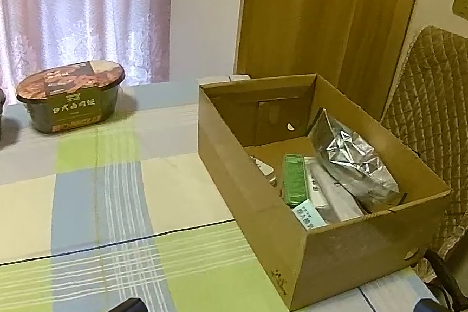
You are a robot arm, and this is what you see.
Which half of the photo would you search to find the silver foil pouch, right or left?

right

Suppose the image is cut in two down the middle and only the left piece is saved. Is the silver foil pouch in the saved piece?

no

